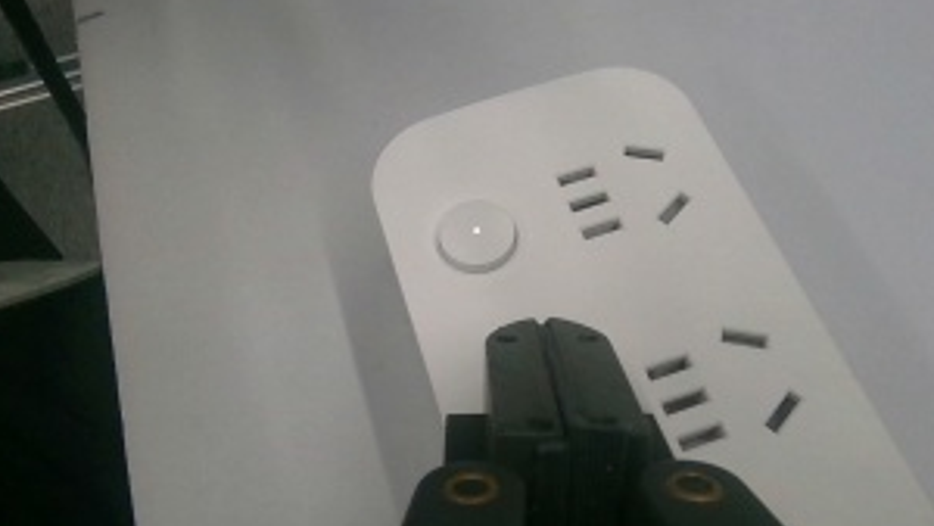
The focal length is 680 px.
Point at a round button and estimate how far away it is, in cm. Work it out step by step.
Position in the image: (477, 228)
Opposite edges: (437, 236), (515, 236)
Apparent size = 515 − 437 = 78 px
True size ≈ 1.4 cm
Depth = focal length × true size ÷ apparent size = 680 × 1.4 ÷ 78 = 12.2 cm
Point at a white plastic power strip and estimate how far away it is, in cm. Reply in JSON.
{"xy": [568, 213], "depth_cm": 12.9}
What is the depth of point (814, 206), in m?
0.163
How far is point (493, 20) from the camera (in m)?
0.194
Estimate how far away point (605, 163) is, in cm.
13.3
